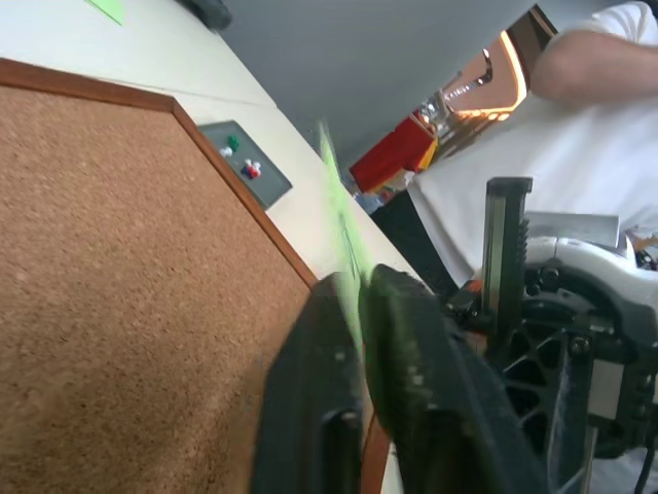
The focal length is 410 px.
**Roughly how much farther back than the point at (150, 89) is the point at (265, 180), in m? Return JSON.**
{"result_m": 0.060}

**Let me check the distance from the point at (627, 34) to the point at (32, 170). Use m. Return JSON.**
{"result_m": 0.774}

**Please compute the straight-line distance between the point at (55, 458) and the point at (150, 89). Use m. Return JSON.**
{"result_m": 0.303}

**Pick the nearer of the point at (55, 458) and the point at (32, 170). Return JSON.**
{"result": "point at (55, 458)"}

